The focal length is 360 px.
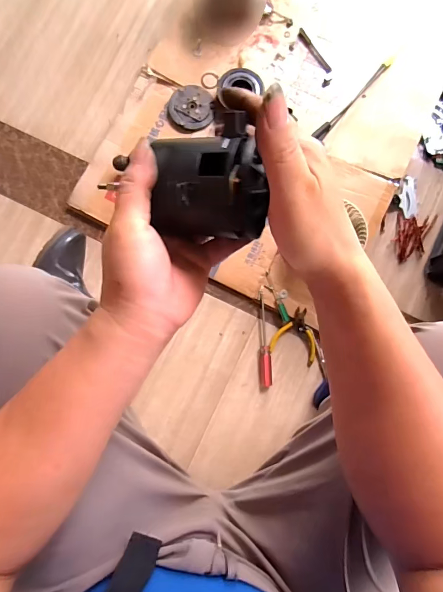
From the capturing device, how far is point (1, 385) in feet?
0.941

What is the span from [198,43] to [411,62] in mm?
495

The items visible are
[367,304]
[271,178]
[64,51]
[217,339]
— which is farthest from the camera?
[64,51]

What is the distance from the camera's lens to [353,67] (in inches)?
32.87

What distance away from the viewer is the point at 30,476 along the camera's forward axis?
0.240 m

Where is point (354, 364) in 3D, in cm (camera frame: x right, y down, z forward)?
(9.1, 4.7, 24.4)

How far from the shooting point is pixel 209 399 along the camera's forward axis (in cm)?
75.7

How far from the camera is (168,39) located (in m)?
0.864

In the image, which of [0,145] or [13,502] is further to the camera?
[0,145]

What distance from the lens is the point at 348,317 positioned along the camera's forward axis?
0.774 ft

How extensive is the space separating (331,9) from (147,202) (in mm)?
930

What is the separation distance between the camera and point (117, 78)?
855 mm

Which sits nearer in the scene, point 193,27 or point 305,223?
point 305,223

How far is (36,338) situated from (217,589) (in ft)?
0.921

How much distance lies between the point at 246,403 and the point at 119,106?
2.462 feet

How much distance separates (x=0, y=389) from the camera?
0.941 feet

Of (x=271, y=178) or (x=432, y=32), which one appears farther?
(x=432, y=32)

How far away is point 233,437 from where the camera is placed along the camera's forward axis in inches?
29.34

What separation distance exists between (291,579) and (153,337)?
29.9cm

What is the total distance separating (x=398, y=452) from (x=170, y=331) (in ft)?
0.571

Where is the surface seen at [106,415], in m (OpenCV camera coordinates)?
(-0.086, 0.089, 0.265)

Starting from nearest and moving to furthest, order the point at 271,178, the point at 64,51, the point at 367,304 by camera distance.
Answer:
the point at 271,178, the point at 367,304, the point at 64,51

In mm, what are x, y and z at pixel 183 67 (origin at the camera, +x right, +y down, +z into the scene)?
(-90, -537, 836)
